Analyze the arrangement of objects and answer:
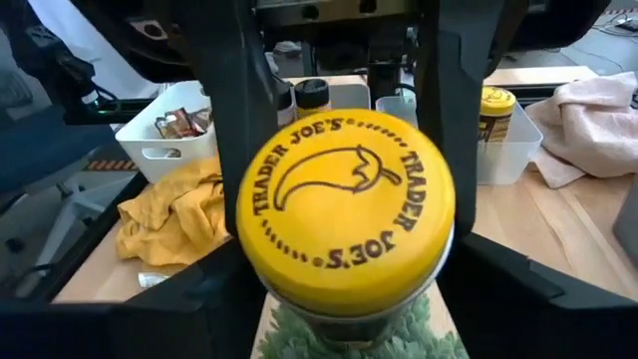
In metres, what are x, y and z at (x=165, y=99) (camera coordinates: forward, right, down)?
(0.542, -0.253, -0.133)

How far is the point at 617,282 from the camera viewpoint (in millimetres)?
290

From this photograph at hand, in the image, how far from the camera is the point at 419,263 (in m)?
0.06

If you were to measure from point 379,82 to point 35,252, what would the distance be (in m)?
1.83

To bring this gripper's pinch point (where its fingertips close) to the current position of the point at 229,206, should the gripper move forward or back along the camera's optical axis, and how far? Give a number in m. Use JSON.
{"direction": "back", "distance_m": 0.026}

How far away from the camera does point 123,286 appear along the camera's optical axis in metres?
0.34

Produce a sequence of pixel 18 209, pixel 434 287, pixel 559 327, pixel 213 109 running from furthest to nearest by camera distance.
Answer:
pixel 18 209, pixel 434 287, pixel 213 109, pixel 559 327

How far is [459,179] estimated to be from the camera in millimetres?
77

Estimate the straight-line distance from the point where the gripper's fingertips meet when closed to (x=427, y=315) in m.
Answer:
0.10

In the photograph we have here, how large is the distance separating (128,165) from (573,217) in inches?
92.82

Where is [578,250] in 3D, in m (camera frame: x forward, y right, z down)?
(0.320, 0.259, 0.071)

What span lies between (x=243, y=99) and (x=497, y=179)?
393 millimetres

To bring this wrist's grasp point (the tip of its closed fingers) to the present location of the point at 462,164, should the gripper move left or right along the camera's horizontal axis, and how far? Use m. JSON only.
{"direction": "right", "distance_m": 0.024}

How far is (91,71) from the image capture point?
0.65 meters

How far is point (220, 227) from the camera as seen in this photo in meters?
0.33

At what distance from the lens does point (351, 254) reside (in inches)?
2.31

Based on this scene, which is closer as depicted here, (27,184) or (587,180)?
(587,180)

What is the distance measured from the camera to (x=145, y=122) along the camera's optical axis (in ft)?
1.61

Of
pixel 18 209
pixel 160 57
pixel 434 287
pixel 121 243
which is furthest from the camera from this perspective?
pixel 18 209

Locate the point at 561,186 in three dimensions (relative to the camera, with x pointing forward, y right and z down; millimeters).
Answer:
(389, 295, 10)

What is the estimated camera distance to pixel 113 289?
340mm

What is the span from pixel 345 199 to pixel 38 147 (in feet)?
5.65

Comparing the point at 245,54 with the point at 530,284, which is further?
the point at 245,54

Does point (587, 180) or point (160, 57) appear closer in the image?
point (160, 57)

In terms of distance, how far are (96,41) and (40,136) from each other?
140.5 centimetres

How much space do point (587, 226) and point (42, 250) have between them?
1993 mm

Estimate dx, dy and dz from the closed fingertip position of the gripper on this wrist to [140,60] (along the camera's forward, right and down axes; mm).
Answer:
(24, -84, -67)
